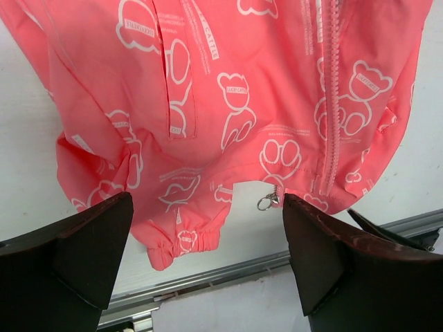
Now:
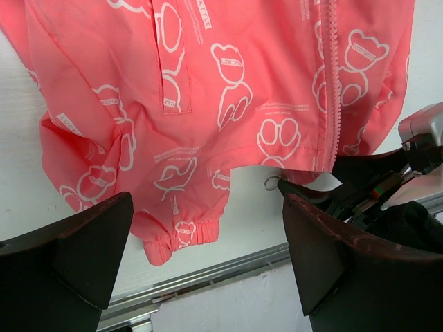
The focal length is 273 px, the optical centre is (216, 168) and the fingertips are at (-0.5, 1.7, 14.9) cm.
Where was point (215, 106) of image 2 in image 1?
[219, 131]
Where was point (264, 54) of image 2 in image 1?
[269, 79]
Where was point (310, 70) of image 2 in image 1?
[312, 100]
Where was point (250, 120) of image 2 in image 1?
[253, 140]
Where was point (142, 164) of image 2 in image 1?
[148, 183]
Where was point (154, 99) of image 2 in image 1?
[161, 127]
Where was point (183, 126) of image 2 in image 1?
[187, 149]
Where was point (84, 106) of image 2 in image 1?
[97, 129]
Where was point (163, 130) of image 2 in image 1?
[168, 153]
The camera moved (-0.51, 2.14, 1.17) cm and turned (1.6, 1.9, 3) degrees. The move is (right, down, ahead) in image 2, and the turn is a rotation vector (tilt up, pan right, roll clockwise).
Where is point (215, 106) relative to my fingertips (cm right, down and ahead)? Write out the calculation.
In image 1: (219, 131)
Lens distortion: small
Without the rotation = (219, 131) rotated by (-1.6, -1.9, -3) degrees = (208, 139)
Parallax in y = 139 - 106 = 33 px
Pixels from centre = 139 - 168 = -29 px
Depth = (focal length * move down - pixels from centre * move ahead) / parallax = (273 * 2.14 - (-29) * 1.17) / 33 = (584.22 - (-33.93)) / 33 = 618.15 / 33 = 18.7 cm
Right of the camera = (x - centre x) * depth / focal length = (215 - 216) * 18.7 / 273 = -0.1 cm
Down from the camera = (y - centre y) * depth / focal length = (106 - 168) * 18.7 / 273 = -4.2 cm
From the fingertips = (right, down, depth) - fingertips = (-0.1, -4.2, 18.7) - (-0.5, 1.7, 14.9) = (0.4, -5.9, 3.8) cm
Would the fingertips close on that exact spot? no
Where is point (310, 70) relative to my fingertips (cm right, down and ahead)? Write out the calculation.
In image 1: (312, 100)
Lens distortion: small
Without the rotation = (312, 100) rotated by (-1.6, -1.9, -3) degrees = (298, 104)
Parallax in y = 104 - 70 = 34 px
Pixels from centre = 104 - 168 = -64 px
Depth = (focal length * move down - pixels from centre * move ahead) / parallax = (273 * 2.14 - (-64) * 1.17) / 34 = (584.22 - (-74.88)) / 34 = 659.1 / 34 = 19.4 cm
Right of the camera = (x - centre x) * depth / focal length = (310 - 216) * 19.4 / 273 = 6.7 cm
Down from the camera = (y - centre y) * depth / focal length = (70 - 168) * 19.4 / 273 = -7.0 cm
From the fingertips = (right, down, depth) - fingertips = (6.7, -7.0, 19.4) - (-0.5, 1.7, 14.9) = (7.2, -8.7, 4.5) cm
Would the fingertips close on that exact spot? no
